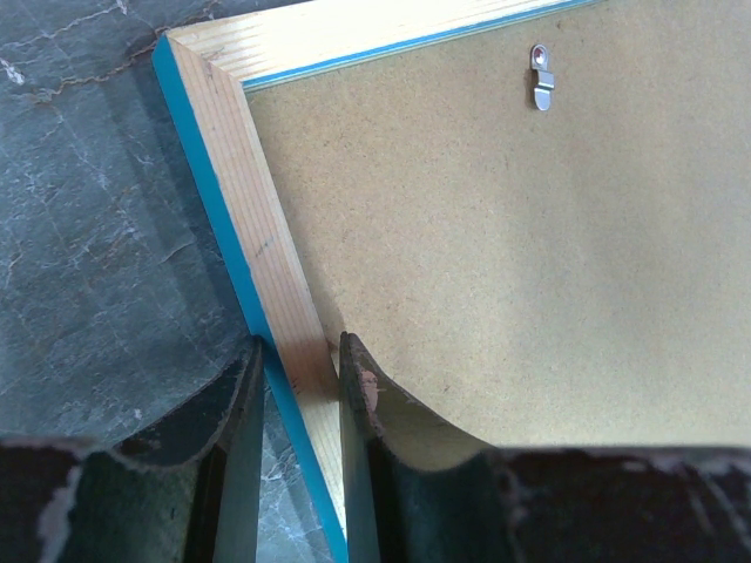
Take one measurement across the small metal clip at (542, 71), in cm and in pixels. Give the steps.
Real size ~ 2.3 cm
Opposite edges: (540, 44), (546, 110)
Size in the image = sqrt((546 - 540)**2 + (110 - 44)**2) = 66 px
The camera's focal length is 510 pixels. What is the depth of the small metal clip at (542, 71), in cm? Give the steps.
Distance from the camera = focal length * real size / size in the image = 510 * 2.3 / 66 = 17.8 cm
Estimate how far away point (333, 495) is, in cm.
15.0
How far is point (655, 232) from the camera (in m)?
0.21
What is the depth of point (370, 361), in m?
0.12
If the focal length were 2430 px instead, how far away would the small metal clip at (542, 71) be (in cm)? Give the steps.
Distance from the camera = focal length * real size / size in the image = 2430 * 2.3 / 66 = 84.7 cm
